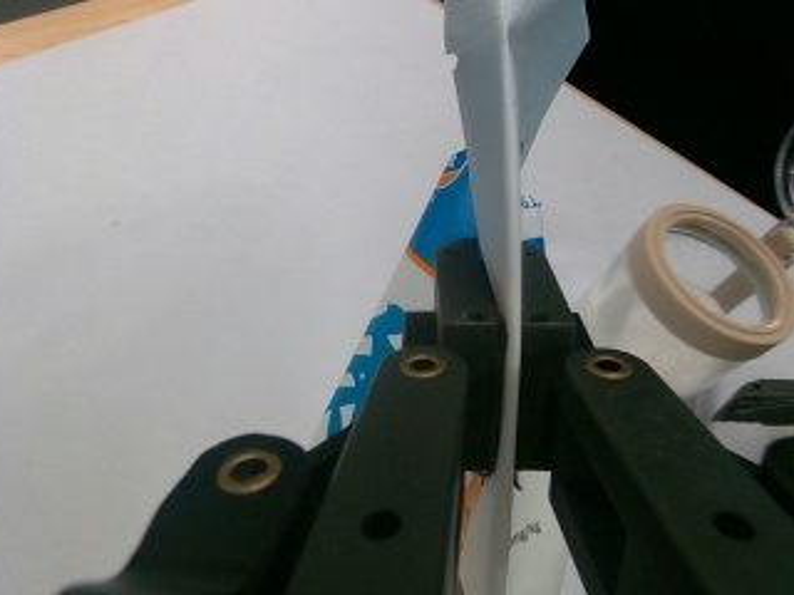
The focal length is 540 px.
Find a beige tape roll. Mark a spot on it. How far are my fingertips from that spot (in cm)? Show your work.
Where the fingertips would meet: at (472, 274), depth ≈ 10.8 cm
Beige tape roll: at (718, 335), depth ≈ 22.5 cm
Ahead = object depth − fingertip depth = 22.5 − 10.8 = 11.7 cm
Right of the fingertips ≈ 10.8 cm
Down from the fingertips ≈ 2.0 cm
Distance = √(ahead² + right² + down²) = √(11.7² + 10.8² + 2.0²) = 16.0 cm
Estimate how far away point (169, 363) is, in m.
0.241
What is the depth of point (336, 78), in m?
0.388
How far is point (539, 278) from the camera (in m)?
0.102
